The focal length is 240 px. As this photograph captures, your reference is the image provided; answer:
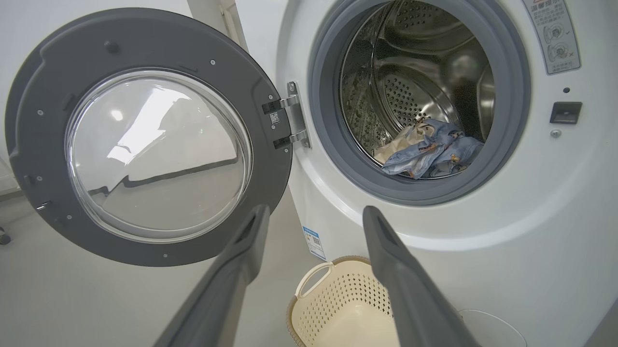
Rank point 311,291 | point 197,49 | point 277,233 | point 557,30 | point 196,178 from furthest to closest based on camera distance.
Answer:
point 277,233, point 311,291, point 196,178, point 197,49, point 557,30

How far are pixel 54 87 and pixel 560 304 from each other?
719 millimetres

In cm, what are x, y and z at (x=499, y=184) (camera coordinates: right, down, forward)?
(23.2, 1.4, 28.5)

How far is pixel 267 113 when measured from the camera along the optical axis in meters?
0.43

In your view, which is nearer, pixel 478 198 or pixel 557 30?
pixel 557 30

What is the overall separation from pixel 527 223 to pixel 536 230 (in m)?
0.01

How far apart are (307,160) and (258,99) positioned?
0.562ft

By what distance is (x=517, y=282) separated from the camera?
0.996ft

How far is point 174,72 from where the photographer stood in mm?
350

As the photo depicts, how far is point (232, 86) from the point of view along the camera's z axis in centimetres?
38.6

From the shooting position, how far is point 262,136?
1.438ft

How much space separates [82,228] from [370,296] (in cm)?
55.5

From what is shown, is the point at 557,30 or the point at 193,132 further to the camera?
the point at 193,132

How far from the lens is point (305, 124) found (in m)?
0.47

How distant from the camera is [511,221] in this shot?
290 mm

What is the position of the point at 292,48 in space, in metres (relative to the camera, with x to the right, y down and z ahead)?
(-0.029, -0.214, 0.404)

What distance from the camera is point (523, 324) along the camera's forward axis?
322mm

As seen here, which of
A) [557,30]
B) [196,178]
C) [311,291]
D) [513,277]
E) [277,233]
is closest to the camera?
[557,30]

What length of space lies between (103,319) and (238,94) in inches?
30.16

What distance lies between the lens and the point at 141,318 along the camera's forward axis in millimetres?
635

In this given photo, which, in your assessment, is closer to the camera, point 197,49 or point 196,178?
point 197,49

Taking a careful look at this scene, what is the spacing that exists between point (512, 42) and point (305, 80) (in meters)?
0.29

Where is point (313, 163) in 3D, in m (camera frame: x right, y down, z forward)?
(0.007, -0.021, 0.516)
